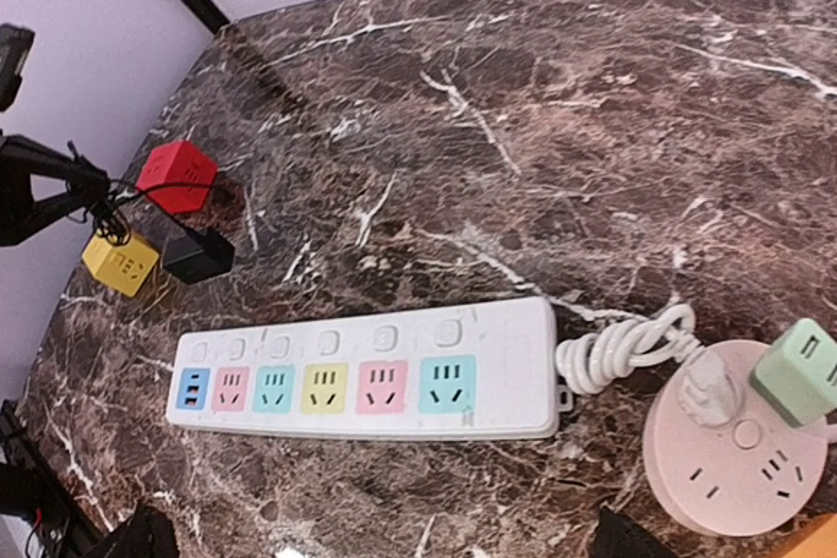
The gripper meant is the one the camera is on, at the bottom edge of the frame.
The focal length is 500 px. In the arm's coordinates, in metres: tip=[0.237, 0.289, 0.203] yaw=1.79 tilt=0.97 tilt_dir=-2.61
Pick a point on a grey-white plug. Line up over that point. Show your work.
Grey-white plug: pixel (710, 396)
Where the gripper would land: (536, 526)
Error right in the picture ≈ 0.097 m
Error up in the picture ≈ 0.049 m
Picture right, in the arm's axes = (cos(yaw), sin(yaw)) = (cos(1.79), sin(1.79)) = (-0.217, 0.976)
Picture up, in the arm's axes = (-sin(yaw), cos(yaw)) = (-0.976, -0.217)
Move = error right × picture right + error up × picture up = 0.097 × (-0.217, 0.976) + 0.049 × (-0.976, -0.217) = (-0.069, 0.084) m
Goal = tip + move = (0.237, 0.289) + (-0.069, 0.084) = (0.168, 0.373) m
Length of the move = √((-0.069)² + 0.084²) = 0.109 m
Already lined up (within 0.02 m)? 0.109 ≥ 0.02, so no
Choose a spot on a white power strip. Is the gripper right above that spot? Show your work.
White power strip: pixel (450, 373)
Where the gripper would land: (536, 526)
Error right in the picture ≈ -0.039 m
Error up in the picture ≈ 0.089 m
Picture right, in the arm's axes = (cos(yaw), sin(yaw)) = (cos(1.79), sin(1.79)) = (-0.217, 0.976)
Picture up, in the arm's axes = (-sin(yaw), cos(yaw)) = (-0.976, -0.217)
Move = error right × picture right + error up × picture up = -0.039 × (-0.217, 0.976) + 0.089 × (-0.976, -0.217) = (-0.078, -0.057) m
Goal = tip + move = (0.237, 0.289) + (-0.078, -0.057) = (0.159, 0.232) m
Length of the move = √((-0.078)² + (-0.057)²) = 0.097 m
Lined up (within 0.02 m)? 0.097 ≥ 0.02, so no
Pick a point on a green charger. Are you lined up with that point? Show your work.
Green charger: pixel (805, 375)
Where the gripper would land: (536, 526)
Error right in the picture ≈ 0.138 m
Error up in the picture ≈ 0.045 m
Picture right, in the arm's axes = (cos(yaw), sin(yaw)) = (cos(1.79), sin(1.79)) = (-0.217, 0.976)
Picture up, in the arm's axes = (-sin(yaw), cos(yaw)) = (-0.976, -0.217)
Move = error right × picture right + error up × picture up = 0.138 × (-0.217, 0.976) + 0.045 × (-0.976, -0.217) = (-0.074, 0.125) m
Goal = tip + move = (0.237, 0.289) + (-0.074, 0.125) = (0.163, 0.414) m
Length of the move = √((-0.074)² + 0.125²) = 0.145 m
Lined up (within 0.02 m)? 0.145 ≥ 0.02, so no
